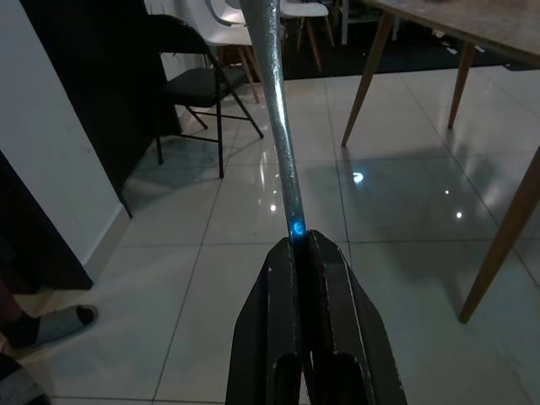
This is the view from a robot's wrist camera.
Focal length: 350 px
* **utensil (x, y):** (278, 126)
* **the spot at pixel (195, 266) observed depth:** 111.1 centimetres
